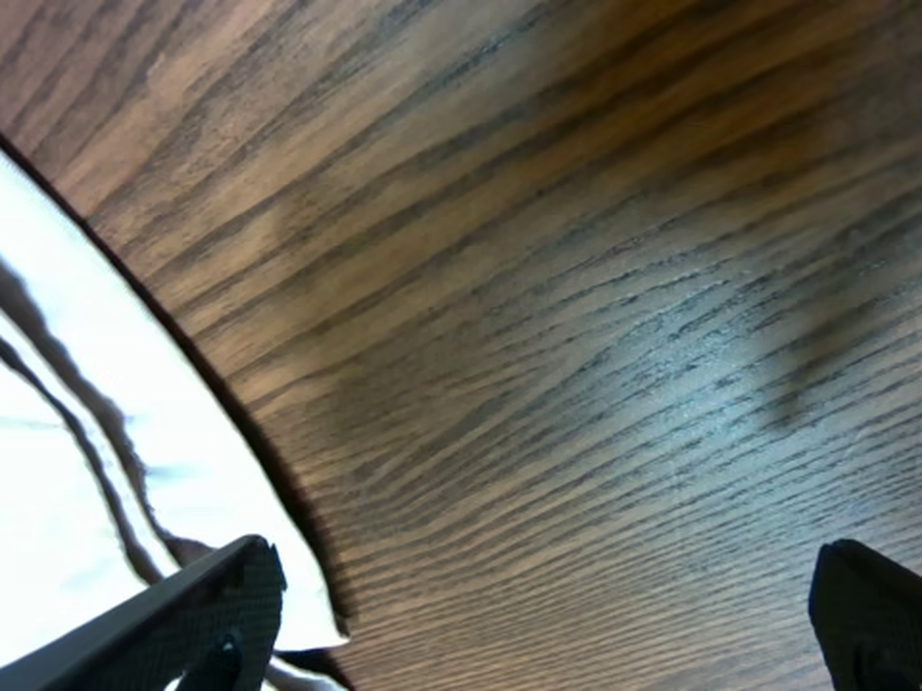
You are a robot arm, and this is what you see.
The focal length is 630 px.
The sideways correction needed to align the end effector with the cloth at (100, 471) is 10.1 cm to the left.
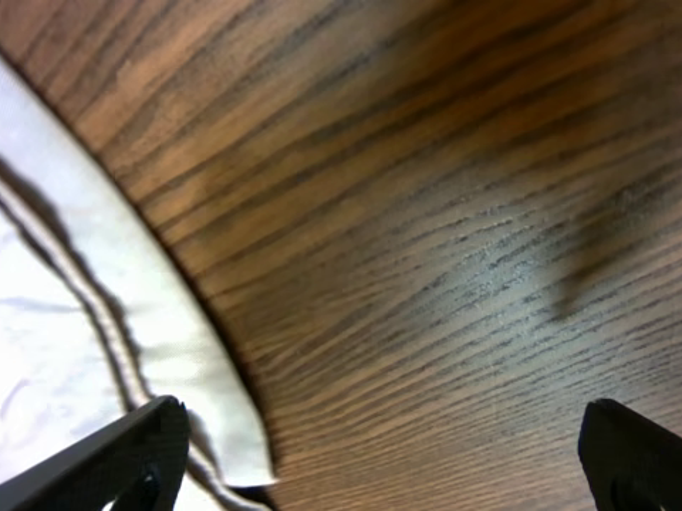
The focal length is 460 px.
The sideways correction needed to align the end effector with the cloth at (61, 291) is 9.0 cm to the left.
